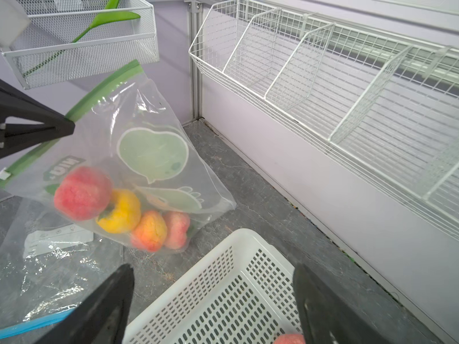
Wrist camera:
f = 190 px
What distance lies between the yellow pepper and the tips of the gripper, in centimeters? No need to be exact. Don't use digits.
Twenty-five centimetres.
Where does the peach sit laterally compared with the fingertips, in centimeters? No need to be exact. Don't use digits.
Left: seventeen centimetres.
